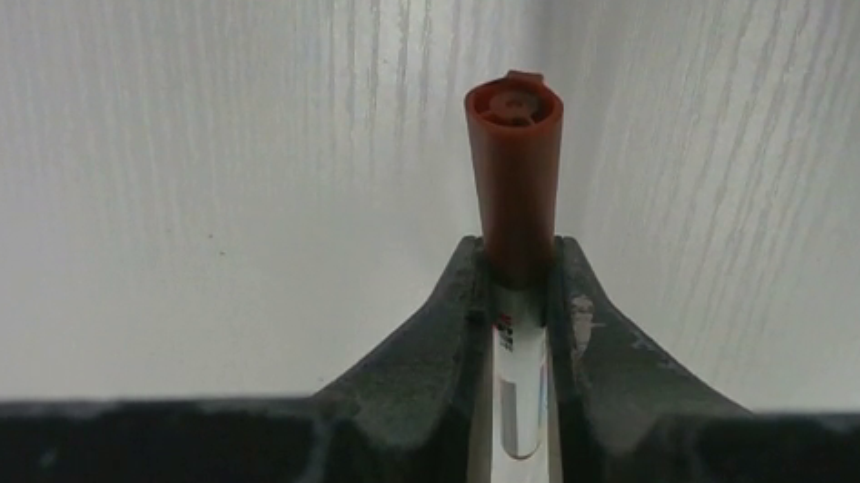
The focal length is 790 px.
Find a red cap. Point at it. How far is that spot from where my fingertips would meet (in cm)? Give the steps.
Where the fingertips would meet: pixel (522, 255), depth ≈ 14.9 cm
Red cap: pixel (511, 104), depth ≈ 10.7 cm
Forward = object depth - fingertip depth = 10.7 - 14.9 = -4.2 cm
Right of the fingertips ≈ -0.1 cm
Down from the fingertips ≈ -2.6 cm
Total distance = √(forward² + right² + down²) = √((-4.2)² + (-0.1)² + (-2.6)²) = 4.9 cm
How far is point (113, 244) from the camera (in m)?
0.192
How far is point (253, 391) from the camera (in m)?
0.210
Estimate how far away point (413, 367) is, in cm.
8.5
